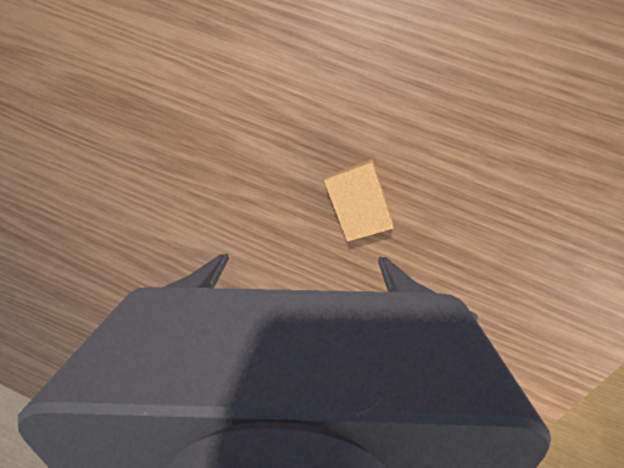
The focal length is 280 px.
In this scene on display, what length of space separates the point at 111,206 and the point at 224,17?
0.875 feet

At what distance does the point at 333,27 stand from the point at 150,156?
0.240 m

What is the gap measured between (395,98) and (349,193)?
9.3 cm

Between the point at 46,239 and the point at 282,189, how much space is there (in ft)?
1.248

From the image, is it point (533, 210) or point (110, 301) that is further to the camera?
point (110, 301)

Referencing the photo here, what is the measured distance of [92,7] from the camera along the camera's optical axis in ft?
0.919

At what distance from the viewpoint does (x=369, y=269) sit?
1.037 ft

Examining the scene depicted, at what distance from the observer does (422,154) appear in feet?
0.858

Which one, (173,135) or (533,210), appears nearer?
(533,210)

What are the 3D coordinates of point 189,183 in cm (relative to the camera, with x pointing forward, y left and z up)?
(32.7, 14.3, 5.9)

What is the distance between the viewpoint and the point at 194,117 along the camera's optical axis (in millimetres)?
298

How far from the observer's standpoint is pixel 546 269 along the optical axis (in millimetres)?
274

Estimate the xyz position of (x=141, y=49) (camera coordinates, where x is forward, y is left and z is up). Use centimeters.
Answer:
(28.4, 17.2, 18.7)

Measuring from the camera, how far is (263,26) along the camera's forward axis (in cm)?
25.3

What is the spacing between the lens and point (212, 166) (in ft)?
1.027

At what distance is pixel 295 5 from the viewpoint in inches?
9.51

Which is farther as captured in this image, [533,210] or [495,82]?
[533,210]
